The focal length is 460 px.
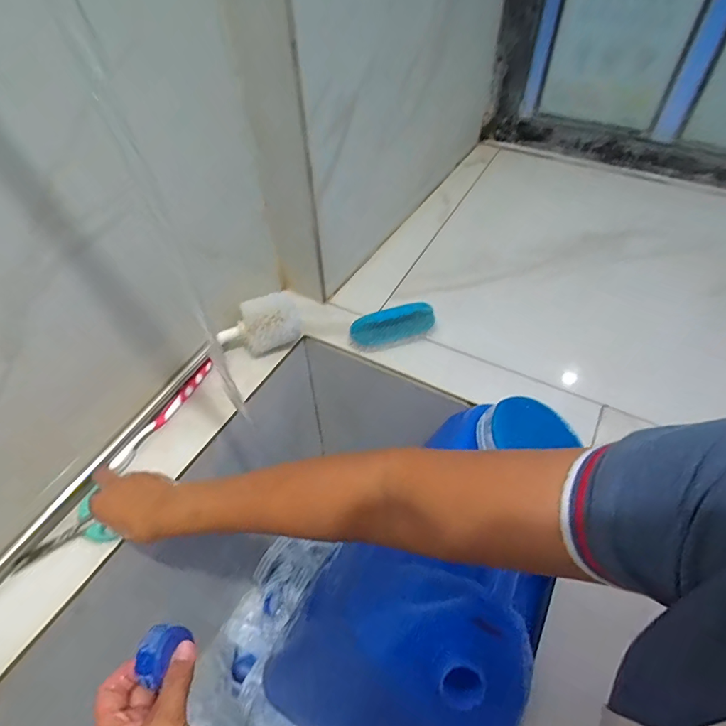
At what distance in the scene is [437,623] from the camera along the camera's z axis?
0.350 m

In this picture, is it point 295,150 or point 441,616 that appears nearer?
point 441,616

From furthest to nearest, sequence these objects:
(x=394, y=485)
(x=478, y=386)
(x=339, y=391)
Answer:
(x=339, y=391)
(x=478, y=386)
(x=394, y=485)

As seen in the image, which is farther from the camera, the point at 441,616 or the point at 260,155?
the point at 260,155

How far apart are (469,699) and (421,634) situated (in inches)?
2.01

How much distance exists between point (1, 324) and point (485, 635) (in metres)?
0.463

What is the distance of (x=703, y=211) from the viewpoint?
0.938 m

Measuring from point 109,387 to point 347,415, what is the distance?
0.413 meters

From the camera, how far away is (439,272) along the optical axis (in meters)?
0.755

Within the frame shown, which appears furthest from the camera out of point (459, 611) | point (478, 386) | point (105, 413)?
point (478, 386)

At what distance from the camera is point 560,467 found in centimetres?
25.9

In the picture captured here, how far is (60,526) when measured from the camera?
19.31 inches

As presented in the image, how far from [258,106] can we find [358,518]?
44.5cm

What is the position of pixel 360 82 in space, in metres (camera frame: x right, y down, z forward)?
(-0.005, -0.603, 0.980)

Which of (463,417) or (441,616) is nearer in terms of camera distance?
(441,616)

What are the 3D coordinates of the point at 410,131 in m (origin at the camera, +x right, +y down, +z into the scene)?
(0.095, -0.460, 0.907)

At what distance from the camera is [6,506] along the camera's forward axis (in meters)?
0.444

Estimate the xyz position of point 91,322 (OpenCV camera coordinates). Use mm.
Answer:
(-270, -40, 454)

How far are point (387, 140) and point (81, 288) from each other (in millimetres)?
739

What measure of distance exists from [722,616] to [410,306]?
49.6 cm

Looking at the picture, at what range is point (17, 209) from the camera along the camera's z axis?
0.358 meters

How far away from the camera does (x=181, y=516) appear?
1.276 ft

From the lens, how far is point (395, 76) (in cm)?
93.9
